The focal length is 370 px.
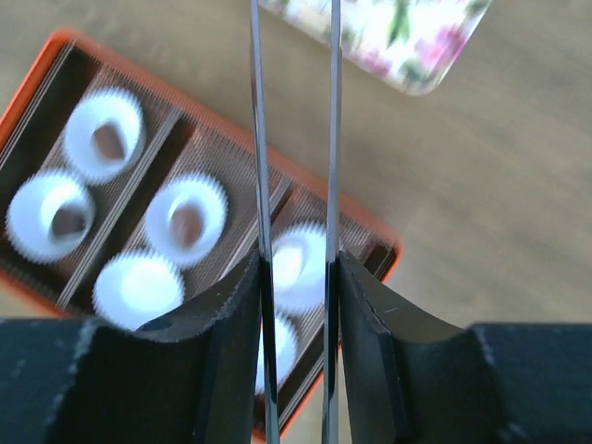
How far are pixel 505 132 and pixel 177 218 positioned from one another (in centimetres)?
30.3

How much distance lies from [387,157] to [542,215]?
154 mm

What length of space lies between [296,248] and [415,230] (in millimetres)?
113

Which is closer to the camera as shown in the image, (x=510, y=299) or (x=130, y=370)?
(x=130, y=370)

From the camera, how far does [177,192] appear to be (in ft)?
1.05

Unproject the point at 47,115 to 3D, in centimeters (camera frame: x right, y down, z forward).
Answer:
(-21.0, -9.0, 30.7)

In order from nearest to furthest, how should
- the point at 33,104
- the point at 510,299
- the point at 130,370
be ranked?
the point at 130,370 < the point at 33,104 < the point at 510,299

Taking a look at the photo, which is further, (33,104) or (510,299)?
(510,299)

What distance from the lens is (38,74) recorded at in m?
0.29

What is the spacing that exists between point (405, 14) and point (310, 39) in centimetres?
8.3

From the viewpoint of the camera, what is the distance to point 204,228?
32.0 cm

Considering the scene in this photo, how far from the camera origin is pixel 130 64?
1.037 feet

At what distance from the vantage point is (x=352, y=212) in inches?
12.76

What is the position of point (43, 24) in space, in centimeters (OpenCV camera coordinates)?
(-22.4, -17.5, 32.3)

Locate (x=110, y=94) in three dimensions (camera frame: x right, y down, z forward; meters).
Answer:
(-0.160, -0.110, 0.314)

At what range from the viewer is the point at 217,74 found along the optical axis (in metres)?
0.32

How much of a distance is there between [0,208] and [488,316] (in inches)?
17.98

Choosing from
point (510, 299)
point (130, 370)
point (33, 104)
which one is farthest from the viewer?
point (510, 299)

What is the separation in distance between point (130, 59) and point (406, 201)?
0.28 metres

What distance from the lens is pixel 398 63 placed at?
1.043ft

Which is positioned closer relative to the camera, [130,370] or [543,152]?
[130,370]

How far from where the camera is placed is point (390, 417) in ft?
0.20

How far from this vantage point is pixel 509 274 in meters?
0.34
